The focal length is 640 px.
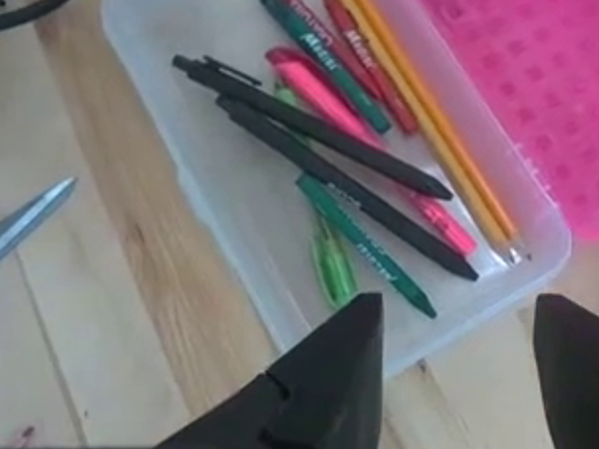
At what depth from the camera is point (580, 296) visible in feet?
0.957

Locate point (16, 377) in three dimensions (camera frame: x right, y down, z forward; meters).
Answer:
(-0.123, 0.067, 0.307)

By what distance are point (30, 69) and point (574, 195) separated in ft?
0.908

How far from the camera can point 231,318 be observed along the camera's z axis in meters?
0.304

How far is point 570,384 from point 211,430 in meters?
0.050

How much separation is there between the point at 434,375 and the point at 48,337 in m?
0.175

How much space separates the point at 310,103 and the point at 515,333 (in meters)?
0.146

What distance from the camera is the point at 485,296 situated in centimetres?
28.4

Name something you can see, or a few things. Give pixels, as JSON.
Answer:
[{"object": "clear supply box", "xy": [152, 38]}]

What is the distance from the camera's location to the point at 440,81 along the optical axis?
0.296 meters

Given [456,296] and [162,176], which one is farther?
[162,176]

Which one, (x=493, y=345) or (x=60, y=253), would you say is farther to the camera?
(x=60, y=253)

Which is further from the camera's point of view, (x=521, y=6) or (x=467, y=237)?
(x=521, y=6)

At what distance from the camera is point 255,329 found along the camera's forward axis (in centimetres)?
30.2

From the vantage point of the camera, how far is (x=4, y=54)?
344 mm

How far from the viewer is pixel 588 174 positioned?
0.301 meters

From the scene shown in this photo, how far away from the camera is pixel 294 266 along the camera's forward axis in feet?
0.996

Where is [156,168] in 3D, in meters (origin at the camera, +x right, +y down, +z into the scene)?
(-0.067, -0.027, 0.324)
